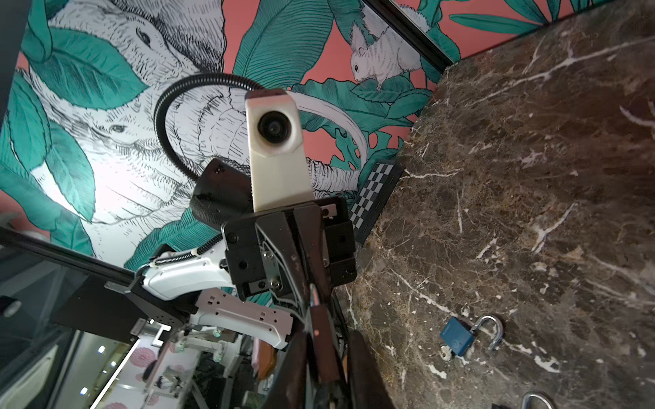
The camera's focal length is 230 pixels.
Q: Depth of the point at (97,180) minus depth of the point at (414,384)?
Options: 26.8 cm | 12.3 cm
A: 26.8 cm
Q: Is the camera more than 60 cm away from the point at (465,327)?
Options: Yes | No
A: No
Q: Tell me how far it is between the point at (171,217) and the point at (97,180).
Options: 5.6 cm | 10.5 cm | 19.7 cm
A: 19.7 cm
